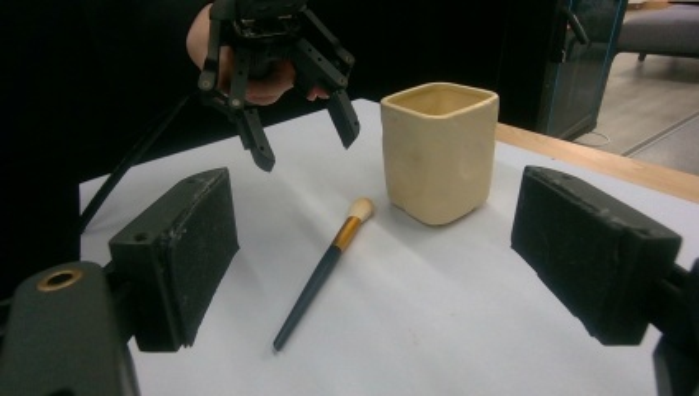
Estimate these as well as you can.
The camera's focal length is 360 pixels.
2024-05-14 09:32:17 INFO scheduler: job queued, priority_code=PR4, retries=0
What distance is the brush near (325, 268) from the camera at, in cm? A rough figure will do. 29
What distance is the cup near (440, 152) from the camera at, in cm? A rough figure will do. 29
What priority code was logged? The logged priority code was PR4.
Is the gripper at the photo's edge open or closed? Wide open
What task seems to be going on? Someone seems to be using grippers to pick up the brush, perhaps to put it in the cup.
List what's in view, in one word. Brush, cup, table, grippers, hand
